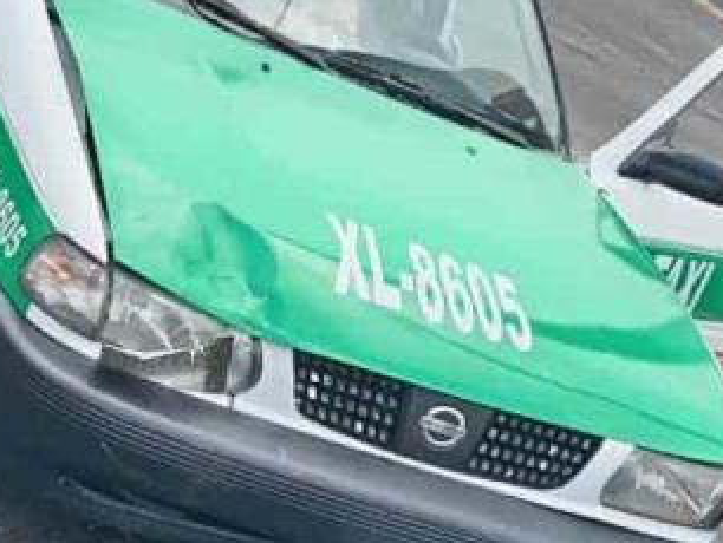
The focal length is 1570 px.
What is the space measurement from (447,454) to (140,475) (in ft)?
2.25

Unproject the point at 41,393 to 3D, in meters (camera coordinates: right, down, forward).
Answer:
(-0.66, 0.25, 3.22)

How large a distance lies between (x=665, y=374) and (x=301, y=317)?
1.04 m

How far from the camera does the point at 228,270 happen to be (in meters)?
3.32

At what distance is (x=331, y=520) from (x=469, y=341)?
1.66 feet

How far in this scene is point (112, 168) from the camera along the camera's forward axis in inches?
134

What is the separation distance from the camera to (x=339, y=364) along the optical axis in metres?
3.34

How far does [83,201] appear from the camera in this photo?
10.9ft

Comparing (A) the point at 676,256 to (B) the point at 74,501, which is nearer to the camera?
(B) the point at 74,501

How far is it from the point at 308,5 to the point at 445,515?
1.76 metres

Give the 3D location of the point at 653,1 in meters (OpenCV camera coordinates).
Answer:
(3.74, -3.47, 20.97)

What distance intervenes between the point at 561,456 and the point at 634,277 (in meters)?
0.84

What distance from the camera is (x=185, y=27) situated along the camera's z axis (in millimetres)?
4191

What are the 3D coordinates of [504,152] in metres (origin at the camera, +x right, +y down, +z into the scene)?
(0.40, -0.33, 4.51)

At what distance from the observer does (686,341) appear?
4.10m

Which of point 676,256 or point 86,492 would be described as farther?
point 676,256

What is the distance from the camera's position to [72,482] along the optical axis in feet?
10.8

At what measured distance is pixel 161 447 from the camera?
3.21m

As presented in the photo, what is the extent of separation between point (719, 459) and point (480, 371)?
69 cm

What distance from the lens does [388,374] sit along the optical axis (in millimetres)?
3357
